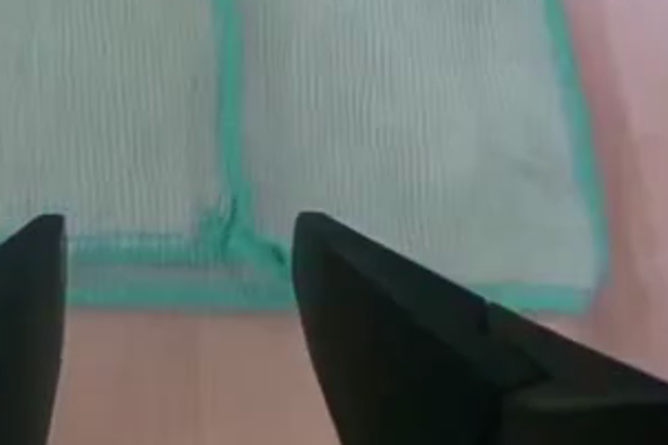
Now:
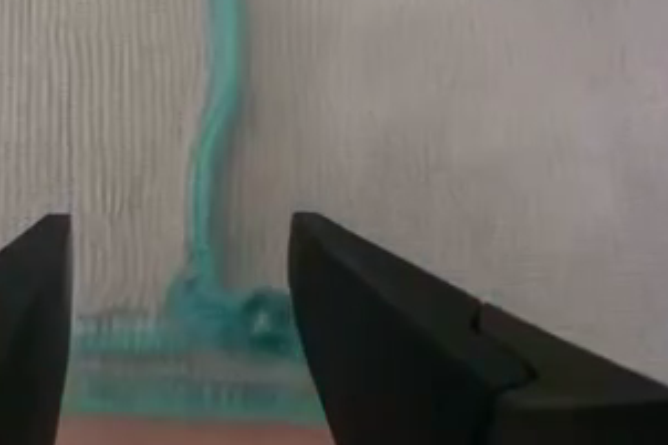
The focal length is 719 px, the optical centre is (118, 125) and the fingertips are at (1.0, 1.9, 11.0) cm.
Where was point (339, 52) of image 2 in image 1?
[303, 44]
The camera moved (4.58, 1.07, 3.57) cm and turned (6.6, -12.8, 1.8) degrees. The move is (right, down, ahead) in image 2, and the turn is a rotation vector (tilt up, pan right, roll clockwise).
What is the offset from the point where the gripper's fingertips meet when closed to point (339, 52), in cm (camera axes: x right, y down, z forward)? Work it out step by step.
Match in image 1: (303, 44)
Lens distortion: small
Without the rotation = (303, 44) rotated by (-6.6, 12.8, -1.8) degrees = (484, 115)
Shift in x = 484 - 339 = 145 px
Pixels from centre = 484 - 118 = 366 px
Depth = (focal length * move right - pixels from centre * move ahead) / shift = (719 * 4.58 - 366 * 3.57) / 145 = (3293.02 - 1306.62) / 145 = 1986.4 / 145 = 13.7 cm
Right of the camera = (x - centre x) * depth / focal length = (339 - 118) * 13.7 / 719 = 4.2 cm
Down from the camera = (y - centre y) * depth / focal length = (52 - 125) * 13.7 / 719 = -1.4 cm
Offset = (right, down, depth) - fingertips = (4.2, -1.4, 13.7) - (1.0, 1.9, 11.0) = (3.2, -3.3, 2.7) cm
If I closed now, would that point be between the fingertips? no
